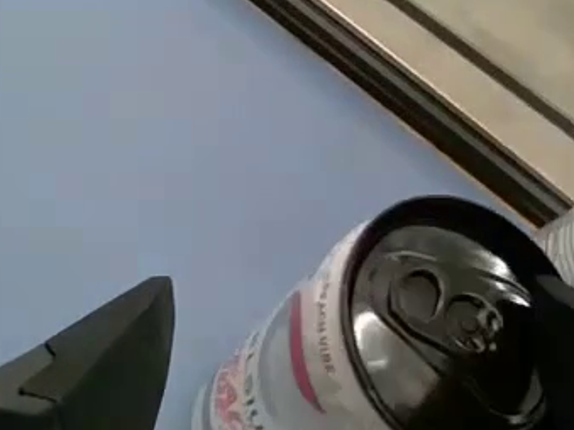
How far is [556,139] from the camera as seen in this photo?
1.56 metres

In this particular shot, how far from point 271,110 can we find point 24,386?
0.26 m

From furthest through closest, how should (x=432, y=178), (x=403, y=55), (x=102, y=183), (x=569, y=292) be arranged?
(x=403, y=55), (x=432, y=178), (x=102, y=183), (x=569, y=292)

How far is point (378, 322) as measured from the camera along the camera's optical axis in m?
0.10

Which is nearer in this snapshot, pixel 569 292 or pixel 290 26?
pixel 569 292

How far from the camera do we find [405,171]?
0.32 m

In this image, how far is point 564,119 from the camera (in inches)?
62.56

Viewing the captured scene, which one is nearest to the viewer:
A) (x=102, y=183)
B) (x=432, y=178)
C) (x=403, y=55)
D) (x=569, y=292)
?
(x=569, y=292)

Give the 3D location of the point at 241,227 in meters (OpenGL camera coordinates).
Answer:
(-0.022, -0.006, -0.271)

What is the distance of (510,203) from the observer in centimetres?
33.4

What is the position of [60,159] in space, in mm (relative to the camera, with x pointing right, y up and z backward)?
(-105, 25, -256)

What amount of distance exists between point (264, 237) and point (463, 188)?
0.437 feet

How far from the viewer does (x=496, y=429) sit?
96 millimetres

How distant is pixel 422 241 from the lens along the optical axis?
4.29 inches

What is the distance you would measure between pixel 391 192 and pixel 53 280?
0.591ft

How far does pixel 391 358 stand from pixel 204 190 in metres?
0.19

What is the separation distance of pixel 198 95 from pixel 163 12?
59 mm

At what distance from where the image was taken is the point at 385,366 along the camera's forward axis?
0.318ft

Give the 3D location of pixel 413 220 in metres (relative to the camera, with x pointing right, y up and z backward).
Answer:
(0.026, -0.001, -0.110)

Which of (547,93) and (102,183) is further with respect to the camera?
(547,93)

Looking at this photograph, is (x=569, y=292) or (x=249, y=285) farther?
(x=249, y=285)

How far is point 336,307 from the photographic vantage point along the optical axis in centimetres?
10.1

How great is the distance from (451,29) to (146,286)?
1729mm
